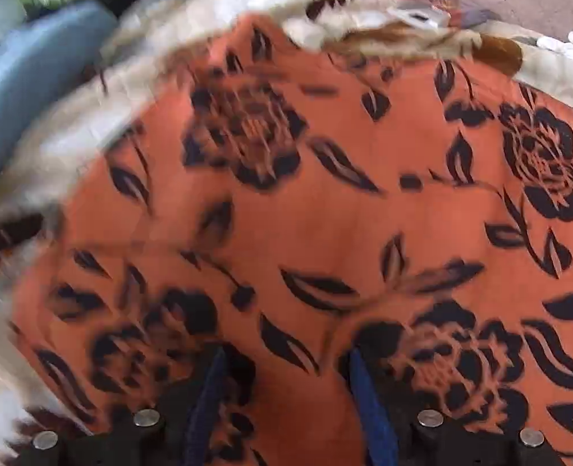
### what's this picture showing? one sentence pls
A gripper with blue fingers is held over an orange cloth with dark flowers, spread on cream patterned bedding.

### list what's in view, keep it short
patterned fabric, cream patterned cloth, blue item, gripper fingers, small white items

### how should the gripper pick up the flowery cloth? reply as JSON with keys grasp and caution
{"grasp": "pinch a fold or an edge and lift slowly", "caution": "avoid catching the bedding underneath"}

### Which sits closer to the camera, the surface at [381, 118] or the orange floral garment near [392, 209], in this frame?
It's the orange floral garment near [392, 209].

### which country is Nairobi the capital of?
Kenya

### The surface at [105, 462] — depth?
Roughly 56 millimeters from the viewpoint.

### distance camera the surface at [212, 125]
175 millimeters.

